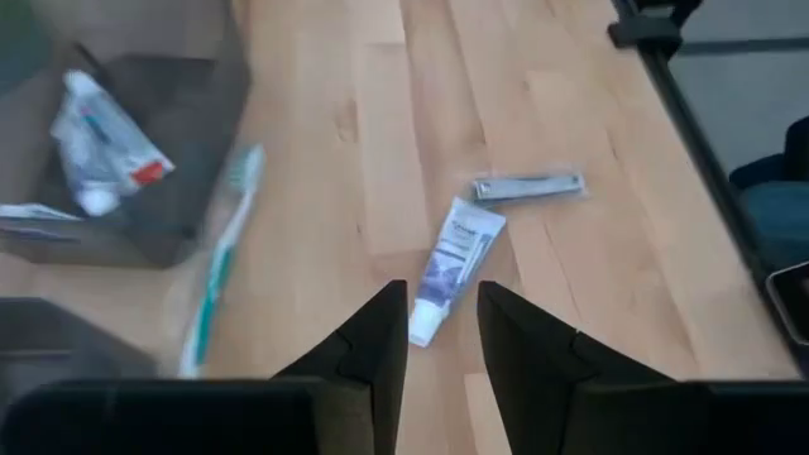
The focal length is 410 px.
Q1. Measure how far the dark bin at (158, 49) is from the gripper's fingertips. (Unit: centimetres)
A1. That's about 33.8 centimetres.

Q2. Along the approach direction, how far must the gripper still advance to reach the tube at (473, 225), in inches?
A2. Close to 6.0 inches.

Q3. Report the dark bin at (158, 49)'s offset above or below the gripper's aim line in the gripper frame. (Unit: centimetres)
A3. It's 8.1 centimetres up in the gripper's frame.

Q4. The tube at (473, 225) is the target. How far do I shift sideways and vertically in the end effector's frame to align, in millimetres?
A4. It's 31 millimetres to the right and 31 millimetres down.

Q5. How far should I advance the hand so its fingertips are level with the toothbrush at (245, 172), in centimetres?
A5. The toothbrush at (245, 172) is 17.4 centimetres ahead.

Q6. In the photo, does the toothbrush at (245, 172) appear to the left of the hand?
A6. yes

